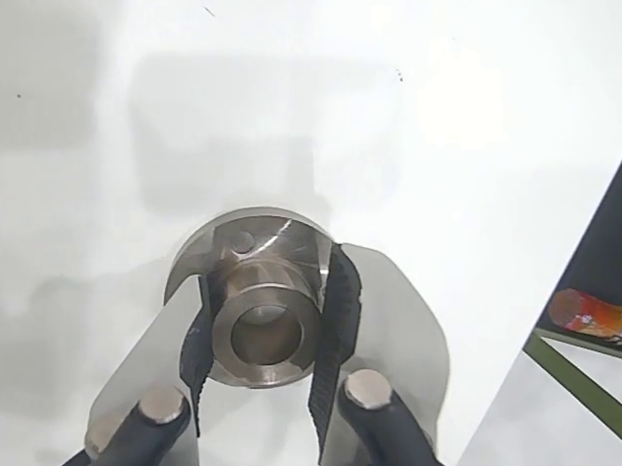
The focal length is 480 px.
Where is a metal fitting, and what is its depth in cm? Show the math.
Position in the image: (263, 261)
Edge pixels: (232, 384), (256, 209)
Span in the image = sqrt((256 - 232)^2 + (384 - 209)^2) = 177 px
Physical span ≈ 4.7 cm
Depth = focal length * physical span / span in the image = 480 * 4.7 / 177 = 12.7 cm
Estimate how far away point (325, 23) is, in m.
0.115
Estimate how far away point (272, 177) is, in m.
0.129
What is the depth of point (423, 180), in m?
0.134
